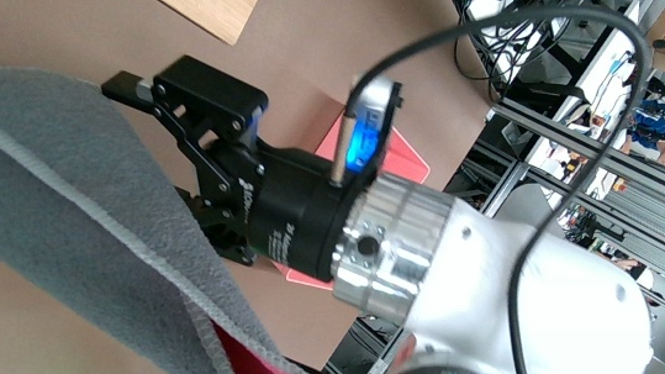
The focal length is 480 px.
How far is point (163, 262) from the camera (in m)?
0.19
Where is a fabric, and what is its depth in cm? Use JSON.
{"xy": [57, 188], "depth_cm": 20.4}
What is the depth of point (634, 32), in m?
0.29
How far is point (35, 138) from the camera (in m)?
0.23
